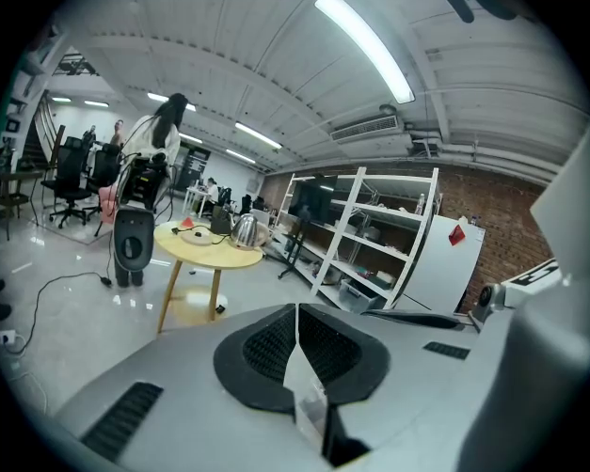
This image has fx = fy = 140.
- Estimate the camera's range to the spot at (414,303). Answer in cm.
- Roughly 103.9 cm
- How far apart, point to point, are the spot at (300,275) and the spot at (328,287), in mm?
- Roughly 662 mm
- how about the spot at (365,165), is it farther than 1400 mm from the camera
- Yes
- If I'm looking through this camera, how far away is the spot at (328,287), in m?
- Roughly 2.042 m
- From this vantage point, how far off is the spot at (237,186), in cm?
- Roughly 555.2 cm
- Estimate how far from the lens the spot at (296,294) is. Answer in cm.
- Roughly 188.8 cm
